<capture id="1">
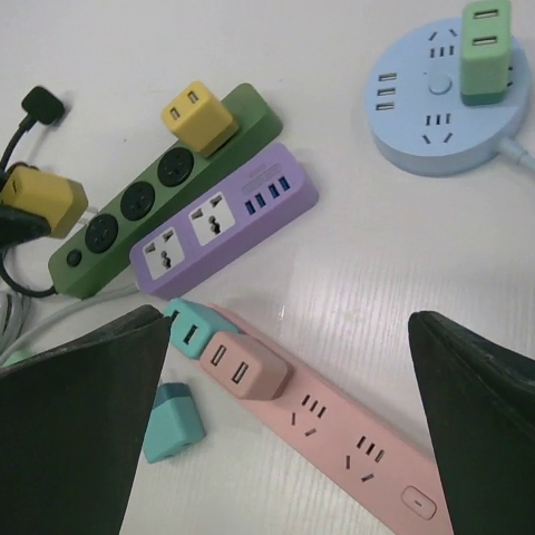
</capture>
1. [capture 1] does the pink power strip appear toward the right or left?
Right.
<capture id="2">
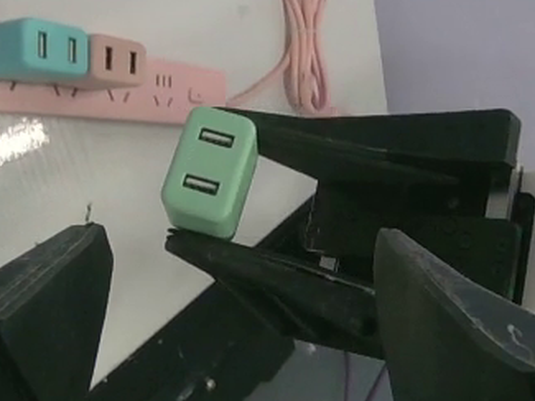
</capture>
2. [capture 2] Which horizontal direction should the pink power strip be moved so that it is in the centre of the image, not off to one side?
Right.
